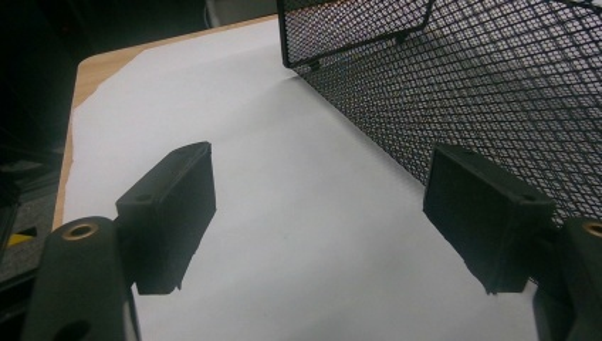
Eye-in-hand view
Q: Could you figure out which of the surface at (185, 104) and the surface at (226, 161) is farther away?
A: The surface at (185, 104)
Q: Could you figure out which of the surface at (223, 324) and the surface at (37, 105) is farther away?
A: The surface at (37, 105)
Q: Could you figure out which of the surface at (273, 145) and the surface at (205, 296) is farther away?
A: The surface at (273, 145)
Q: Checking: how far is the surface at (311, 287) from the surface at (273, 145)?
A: Approximately 11.1 centimetres
